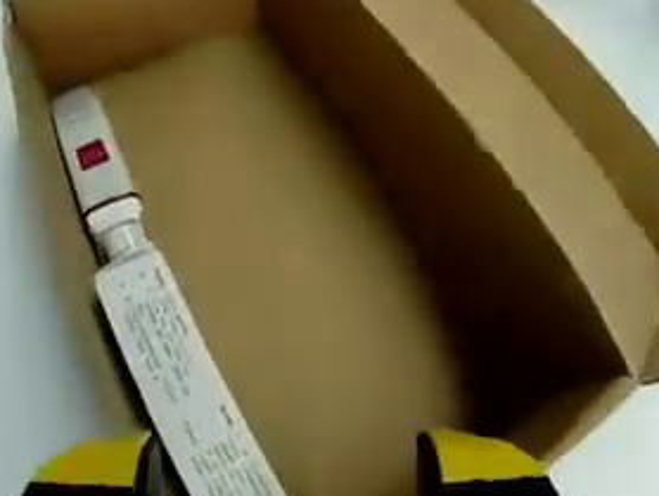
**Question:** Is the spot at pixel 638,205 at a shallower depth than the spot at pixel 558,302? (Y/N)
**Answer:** N

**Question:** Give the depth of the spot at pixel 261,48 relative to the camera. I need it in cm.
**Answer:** About 30 cm

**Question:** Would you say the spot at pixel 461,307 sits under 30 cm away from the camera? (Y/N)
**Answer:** Y

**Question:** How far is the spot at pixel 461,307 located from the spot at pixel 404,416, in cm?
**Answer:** About 6 cm

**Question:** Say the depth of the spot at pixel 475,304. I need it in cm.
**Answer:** About 22 cm

